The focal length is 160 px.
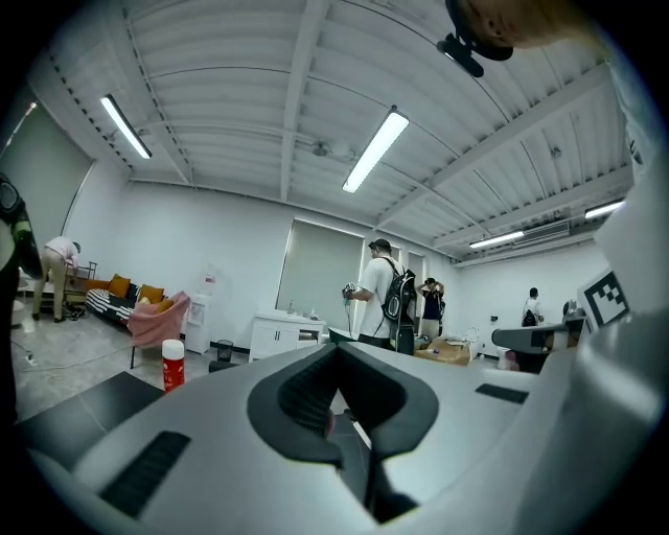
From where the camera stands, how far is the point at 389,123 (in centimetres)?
101.5

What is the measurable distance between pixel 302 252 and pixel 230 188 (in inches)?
71.14

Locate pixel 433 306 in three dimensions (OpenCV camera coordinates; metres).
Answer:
(1.954, 0.785, 2.858)

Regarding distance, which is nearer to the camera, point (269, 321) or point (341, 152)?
point (341, 152)

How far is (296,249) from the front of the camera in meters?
2.94

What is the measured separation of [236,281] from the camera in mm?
2415

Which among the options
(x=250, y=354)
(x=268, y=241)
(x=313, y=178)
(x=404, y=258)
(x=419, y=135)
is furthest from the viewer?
(x=404, y=258)

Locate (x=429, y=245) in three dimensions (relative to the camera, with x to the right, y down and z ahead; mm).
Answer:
(2371, -584, 3693)

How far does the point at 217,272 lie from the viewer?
219.9cm

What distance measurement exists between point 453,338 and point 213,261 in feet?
13.94

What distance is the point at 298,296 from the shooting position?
281.7 cm

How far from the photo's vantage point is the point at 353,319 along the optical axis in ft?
10.44

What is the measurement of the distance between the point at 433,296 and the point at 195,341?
4.18m

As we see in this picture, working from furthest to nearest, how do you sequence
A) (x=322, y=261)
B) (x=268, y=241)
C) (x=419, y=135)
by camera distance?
(x=322, y=261), (x=268, y=241), (x=419, y=135)

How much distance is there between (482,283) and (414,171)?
396.5 cm

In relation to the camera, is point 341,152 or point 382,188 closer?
point 341,152

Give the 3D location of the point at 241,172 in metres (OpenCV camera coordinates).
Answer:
(-1.605, -1.622, 2.231)

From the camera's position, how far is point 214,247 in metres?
2.34

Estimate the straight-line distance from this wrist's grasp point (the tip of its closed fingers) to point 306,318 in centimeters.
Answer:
264.8

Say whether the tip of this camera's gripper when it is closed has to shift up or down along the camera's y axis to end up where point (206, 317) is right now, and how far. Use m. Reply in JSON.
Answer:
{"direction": "down", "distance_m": 0.675}

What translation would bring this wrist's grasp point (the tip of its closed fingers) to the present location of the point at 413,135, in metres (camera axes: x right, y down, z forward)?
(0.841, -1.515, 1.228)

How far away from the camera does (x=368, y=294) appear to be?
4.468ft

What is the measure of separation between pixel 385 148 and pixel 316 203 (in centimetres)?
180.7

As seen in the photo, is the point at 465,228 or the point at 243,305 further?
the point at 465,228

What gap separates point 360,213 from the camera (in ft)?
10.42

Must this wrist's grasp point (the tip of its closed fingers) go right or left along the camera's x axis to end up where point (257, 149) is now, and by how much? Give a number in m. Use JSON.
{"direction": "left", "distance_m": 1.096}

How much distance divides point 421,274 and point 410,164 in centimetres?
297.7
